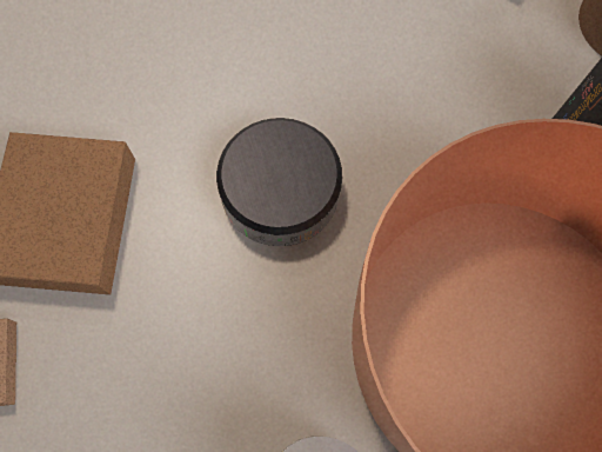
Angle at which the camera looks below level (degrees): 72°
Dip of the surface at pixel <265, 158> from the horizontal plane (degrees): 0°
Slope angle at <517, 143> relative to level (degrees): 88°
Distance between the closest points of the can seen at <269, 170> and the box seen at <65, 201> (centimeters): 6 cm
